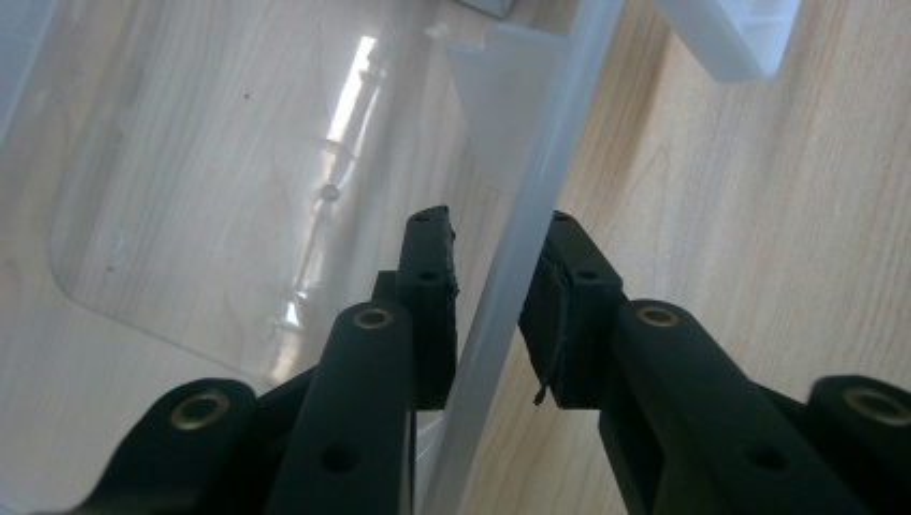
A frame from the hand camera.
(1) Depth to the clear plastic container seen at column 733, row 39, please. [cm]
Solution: 10.0
